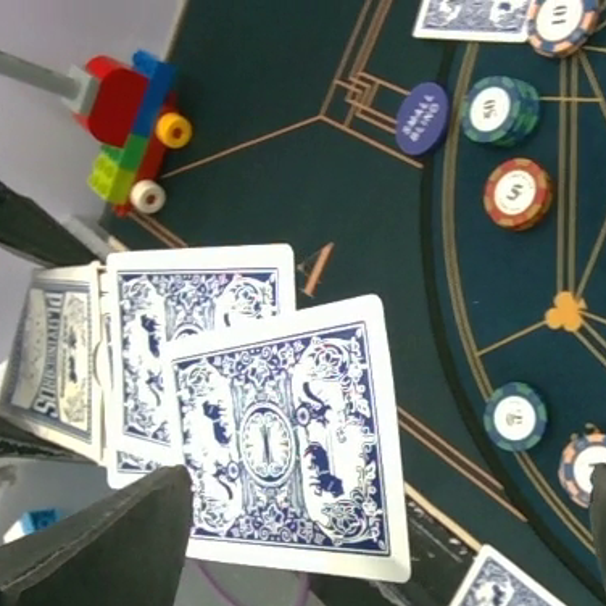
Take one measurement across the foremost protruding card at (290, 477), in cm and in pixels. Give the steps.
Real size ~ 6.2 cm
Endpoints: (270, 318), (302, 571)
Size in the image = sqrt((302 - 270)**2 + (571 - 318)**2) = 255 px
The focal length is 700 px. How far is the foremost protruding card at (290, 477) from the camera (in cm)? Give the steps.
Distance = focal length * real size / size in the image = 700 * 6.2 / 255 = 17.0 cm
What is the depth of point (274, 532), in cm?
17.6
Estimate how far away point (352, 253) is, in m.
0.509
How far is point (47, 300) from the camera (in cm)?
26.2
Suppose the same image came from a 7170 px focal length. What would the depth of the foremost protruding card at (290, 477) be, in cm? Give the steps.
Distance = focal length * real size / size in the image = 7170 * 6.2 / 255 = 174.3 cm
